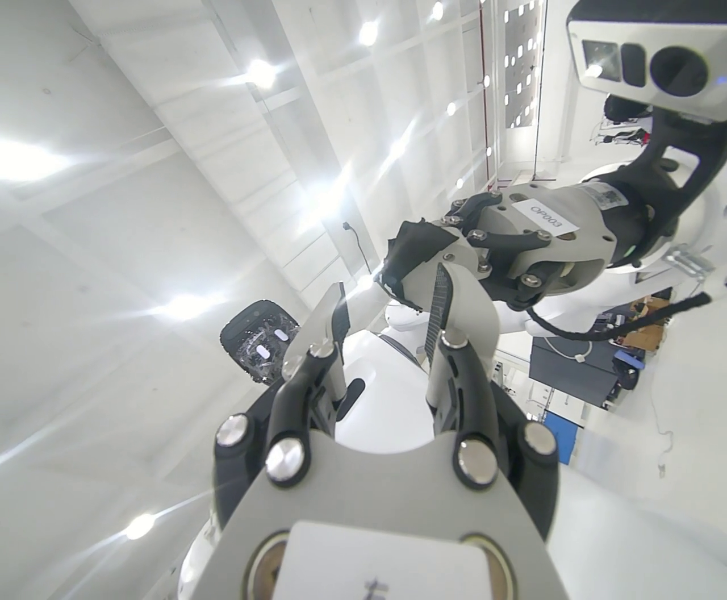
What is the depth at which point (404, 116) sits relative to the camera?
4436 mm

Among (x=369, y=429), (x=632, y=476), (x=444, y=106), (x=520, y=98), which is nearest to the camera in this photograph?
(x=369, y=429)

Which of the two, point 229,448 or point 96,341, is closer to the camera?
point 229,448

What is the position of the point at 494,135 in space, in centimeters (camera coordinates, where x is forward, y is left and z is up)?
(616.1, -266.0, 353.8)

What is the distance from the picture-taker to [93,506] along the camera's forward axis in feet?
9.334

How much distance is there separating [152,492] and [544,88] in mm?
9350

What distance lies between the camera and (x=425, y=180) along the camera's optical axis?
527.9 cm

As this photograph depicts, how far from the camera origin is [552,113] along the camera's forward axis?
535.5cm

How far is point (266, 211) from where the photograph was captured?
10.988 feet

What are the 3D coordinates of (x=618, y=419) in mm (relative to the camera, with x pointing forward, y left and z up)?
(3982, -3657, -2176)

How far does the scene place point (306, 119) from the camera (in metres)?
3.421

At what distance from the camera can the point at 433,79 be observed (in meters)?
4.612

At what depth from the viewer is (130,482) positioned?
3.064 meters

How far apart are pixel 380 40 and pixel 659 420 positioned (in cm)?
594.3

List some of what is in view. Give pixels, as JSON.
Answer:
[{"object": "frayed black padding", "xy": [413, 250]}]

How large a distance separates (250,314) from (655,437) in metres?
4.044

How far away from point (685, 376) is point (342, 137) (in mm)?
4857

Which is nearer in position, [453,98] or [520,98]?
[453,98]
